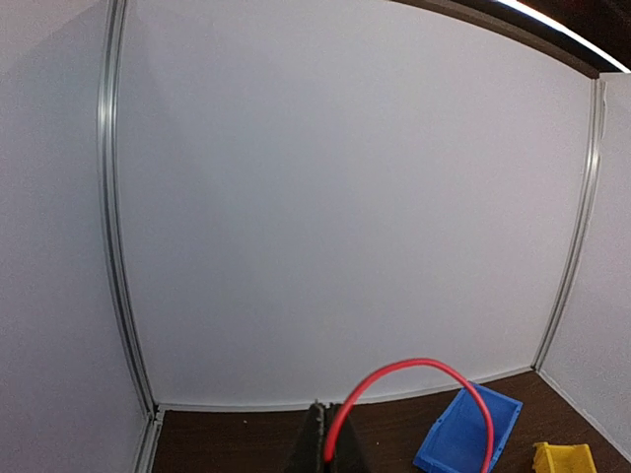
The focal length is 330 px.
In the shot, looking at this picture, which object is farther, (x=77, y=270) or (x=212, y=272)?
(x=212, y=272)

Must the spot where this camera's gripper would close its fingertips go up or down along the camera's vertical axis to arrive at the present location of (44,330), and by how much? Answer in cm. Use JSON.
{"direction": "down", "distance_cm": 6.1}

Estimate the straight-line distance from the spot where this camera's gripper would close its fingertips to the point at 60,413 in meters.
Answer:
0.488

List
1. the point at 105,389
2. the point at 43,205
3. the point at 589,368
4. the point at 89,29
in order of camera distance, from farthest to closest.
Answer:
the point at 589,368, the point at 105,389, the point at 89,29, the point at 43,205

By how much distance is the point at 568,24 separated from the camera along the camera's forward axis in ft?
6.702

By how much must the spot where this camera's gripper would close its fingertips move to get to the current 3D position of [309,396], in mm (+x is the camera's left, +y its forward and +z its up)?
(38, 685, -324)

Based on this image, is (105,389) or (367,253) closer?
(105,389)

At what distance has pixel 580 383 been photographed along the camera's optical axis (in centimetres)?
74.5

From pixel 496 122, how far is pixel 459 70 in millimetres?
150

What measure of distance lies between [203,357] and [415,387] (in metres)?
0.560

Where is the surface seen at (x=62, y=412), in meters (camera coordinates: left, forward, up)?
(0.382, 0.340, -0.242)

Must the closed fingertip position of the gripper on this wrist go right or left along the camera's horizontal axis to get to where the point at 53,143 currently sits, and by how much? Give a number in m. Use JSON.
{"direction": "left", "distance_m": 0.383}

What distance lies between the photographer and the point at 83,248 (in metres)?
0.464

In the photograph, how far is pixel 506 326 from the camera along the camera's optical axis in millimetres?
850

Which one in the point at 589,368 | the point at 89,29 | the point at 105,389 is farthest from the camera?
the point at 589,368

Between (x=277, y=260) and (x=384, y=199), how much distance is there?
0.249 m

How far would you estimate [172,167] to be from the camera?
0.569 m

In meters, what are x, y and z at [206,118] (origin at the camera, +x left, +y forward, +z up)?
(0.215, 0.555, 0.235)

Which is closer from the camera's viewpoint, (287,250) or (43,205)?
(43,205)

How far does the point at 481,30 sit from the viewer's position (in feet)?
1.909

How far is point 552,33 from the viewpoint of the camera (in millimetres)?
2297

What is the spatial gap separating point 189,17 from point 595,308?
48.44 inches

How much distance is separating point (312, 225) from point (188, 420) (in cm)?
53.9

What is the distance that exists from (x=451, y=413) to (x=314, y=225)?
50.0 cm

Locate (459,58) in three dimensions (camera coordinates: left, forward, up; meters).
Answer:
(-0.293, 0.598, 0.406)

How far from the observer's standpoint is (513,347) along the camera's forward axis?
2.905ft

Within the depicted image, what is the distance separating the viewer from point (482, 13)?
7.570 ft
